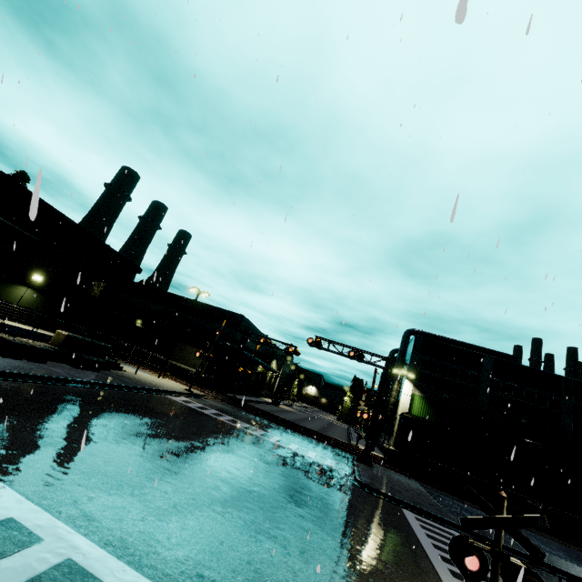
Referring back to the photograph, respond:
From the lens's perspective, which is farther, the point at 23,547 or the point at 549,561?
the point at 549,561

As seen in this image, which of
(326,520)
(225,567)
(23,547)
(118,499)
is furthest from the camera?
(326,520)

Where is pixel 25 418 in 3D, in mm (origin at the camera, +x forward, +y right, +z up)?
(9164, -8377, -4024)

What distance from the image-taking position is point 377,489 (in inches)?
631

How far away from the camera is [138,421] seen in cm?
1331

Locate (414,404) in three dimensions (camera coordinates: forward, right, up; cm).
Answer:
(3456, 1464, -1345)

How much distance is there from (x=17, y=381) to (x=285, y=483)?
12264mm

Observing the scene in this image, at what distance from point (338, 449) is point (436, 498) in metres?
8.15

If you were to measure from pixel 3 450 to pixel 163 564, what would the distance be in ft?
16.5

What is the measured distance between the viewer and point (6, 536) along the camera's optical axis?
4.61 metres

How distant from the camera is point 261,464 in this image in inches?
541

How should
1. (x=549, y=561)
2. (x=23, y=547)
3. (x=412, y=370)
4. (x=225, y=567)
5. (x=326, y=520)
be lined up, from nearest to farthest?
(x=23, y=547), (x=225, y=567), (x=326, y=520), (x=549, y=561), (x=412, y=370)

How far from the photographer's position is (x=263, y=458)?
14.8 meters

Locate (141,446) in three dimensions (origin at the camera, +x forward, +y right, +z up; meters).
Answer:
(10.39, -5.34, -5.57)

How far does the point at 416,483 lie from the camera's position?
23.4 meters

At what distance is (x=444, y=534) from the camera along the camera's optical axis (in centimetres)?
1339

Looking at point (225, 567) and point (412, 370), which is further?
point (412, 370)

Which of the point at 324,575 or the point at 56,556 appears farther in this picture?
the point at 324,575

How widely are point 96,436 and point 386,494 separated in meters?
14.6

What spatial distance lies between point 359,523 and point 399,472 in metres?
17.3

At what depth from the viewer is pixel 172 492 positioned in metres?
7.96

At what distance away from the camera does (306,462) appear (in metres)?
17.7

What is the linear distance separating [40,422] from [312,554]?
912 cm
